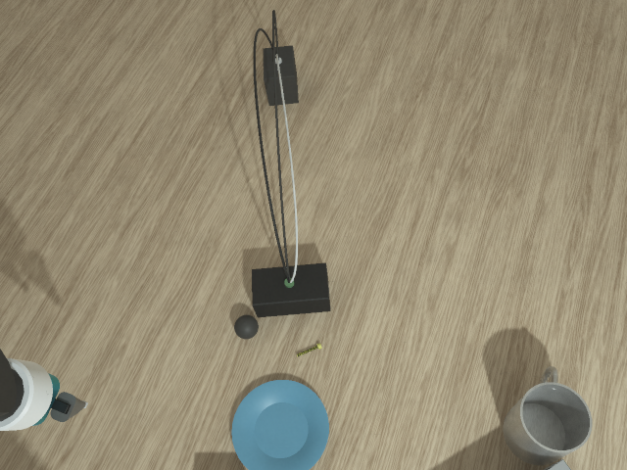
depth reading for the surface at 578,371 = 922 mm
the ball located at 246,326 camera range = 959 mm
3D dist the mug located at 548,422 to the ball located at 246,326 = 482 mm
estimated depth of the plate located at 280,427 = 912 mm
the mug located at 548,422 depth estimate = 885 mm
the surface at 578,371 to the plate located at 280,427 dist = 469 mm
